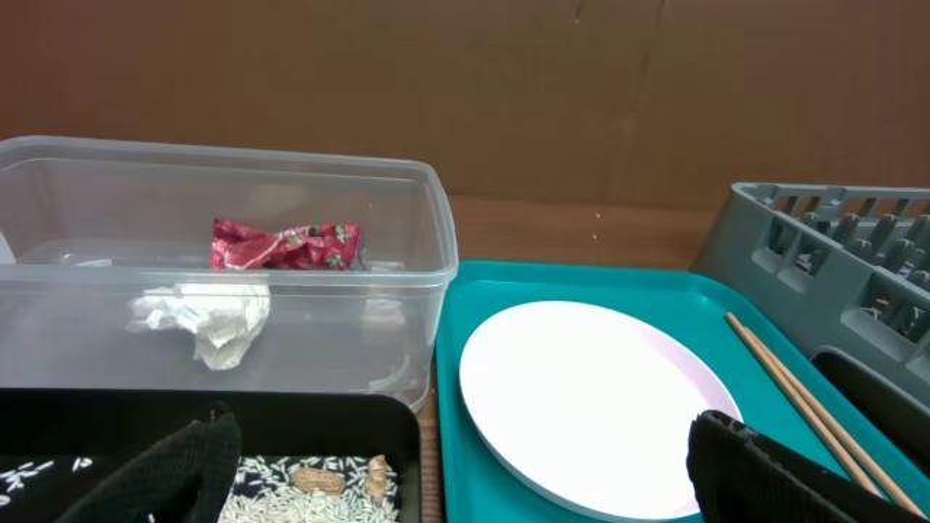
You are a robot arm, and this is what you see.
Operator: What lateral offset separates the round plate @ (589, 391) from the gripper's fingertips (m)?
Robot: right by 0.087 metres
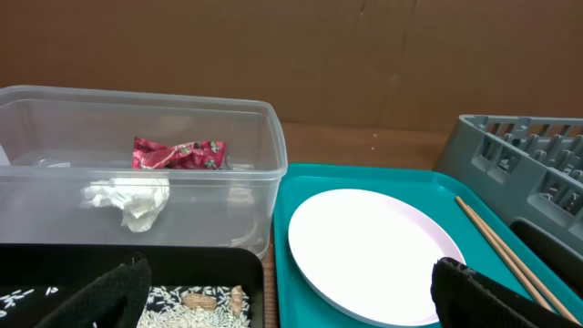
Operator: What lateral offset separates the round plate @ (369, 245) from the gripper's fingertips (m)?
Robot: right by 0.087 metres
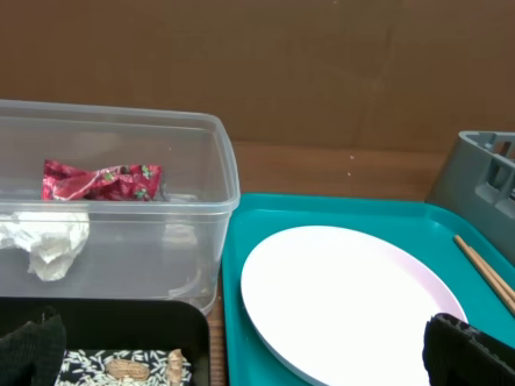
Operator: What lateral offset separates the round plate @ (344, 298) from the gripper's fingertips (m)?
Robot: right by 0.087 metres
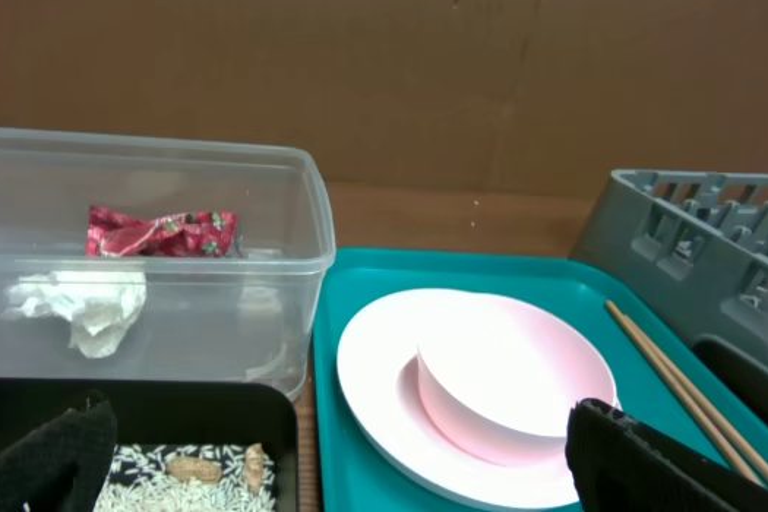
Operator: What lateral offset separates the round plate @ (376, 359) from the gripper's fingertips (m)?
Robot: right by 0.023 metres
